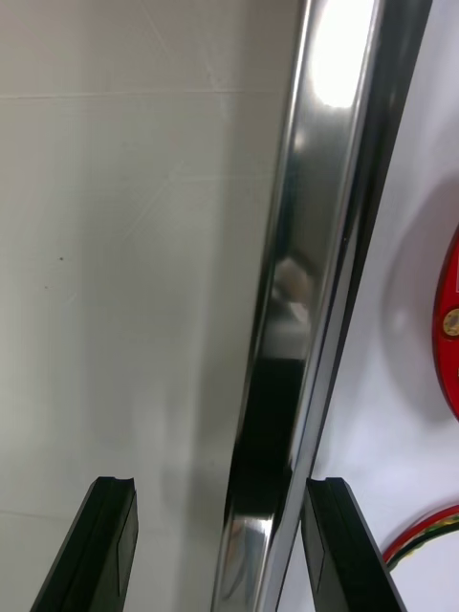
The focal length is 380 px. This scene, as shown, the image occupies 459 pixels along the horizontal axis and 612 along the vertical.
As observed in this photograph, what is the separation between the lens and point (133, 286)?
0.098 metres

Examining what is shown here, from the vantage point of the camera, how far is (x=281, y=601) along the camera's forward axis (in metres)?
0.129

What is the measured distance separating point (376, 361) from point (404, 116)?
58mm

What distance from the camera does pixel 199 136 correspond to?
85 mm

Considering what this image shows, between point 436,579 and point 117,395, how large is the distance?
119mm

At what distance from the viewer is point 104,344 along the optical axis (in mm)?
104

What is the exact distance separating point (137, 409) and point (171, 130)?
76 mm

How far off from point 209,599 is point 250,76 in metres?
0.166

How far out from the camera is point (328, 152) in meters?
0.060

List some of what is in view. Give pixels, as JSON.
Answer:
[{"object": "circuit board", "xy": [449, 334]}]

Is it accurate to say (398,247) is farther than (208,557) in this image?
No

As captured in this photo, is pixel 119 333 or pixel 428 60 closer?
pixel 428 60

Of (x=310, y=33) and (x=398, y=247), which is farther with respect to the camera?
(x=398, y=247)

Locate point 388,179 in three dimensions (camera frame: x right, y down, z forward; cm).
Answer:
(3.7, -2.8, 8.3)

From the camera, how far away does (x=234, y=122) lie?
8.3 cm

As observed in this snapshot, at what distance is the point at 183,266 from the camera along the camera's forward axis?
0.095 meters

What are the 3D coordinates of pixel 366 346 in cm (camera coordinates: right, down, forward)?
(3.7, 1.1, 9.7)

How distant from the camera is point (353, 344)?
0.318 feet
